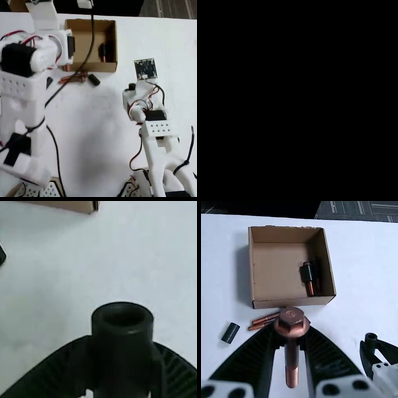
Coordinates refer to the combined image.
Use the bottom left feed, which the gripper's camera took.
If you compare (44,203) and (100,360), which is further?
(44,203)

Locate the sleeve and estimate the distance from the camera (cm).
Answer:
(122, 344), 11.7 cm

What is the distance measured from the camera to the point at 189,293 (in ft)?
0.68

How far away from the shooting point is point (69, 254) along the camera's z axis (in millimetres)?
219

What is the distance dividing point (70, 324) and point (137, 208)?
8.1 cm

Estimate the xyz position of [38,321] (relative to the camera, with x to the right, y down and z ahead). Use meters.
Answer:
(-0.032, 0.012, 0.207)

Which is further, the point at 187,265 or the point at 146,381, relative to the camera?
the point at 187,265

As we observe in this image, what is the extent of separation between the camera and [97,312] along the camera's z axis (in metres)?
0.12

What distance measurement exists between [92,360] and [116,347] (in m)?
0.01

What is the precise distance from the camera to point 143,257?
215mm

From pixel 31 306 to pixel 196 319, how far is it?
0.297 ft

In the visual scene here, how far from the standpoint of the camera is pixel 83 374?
0.401ft

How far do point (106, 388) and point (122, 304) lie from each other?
0.095 ft

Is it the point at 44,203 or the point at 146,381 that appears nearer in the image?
the point at 146,381

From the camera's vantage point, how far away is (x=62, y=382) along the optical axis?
11.0cm

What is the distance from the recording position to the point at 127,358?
11.9cm

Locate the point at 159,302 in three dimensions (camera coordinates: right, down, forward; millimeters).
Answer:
(34, 2, 206)

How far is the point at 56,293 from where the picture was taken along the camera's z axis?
21.1 centimetres
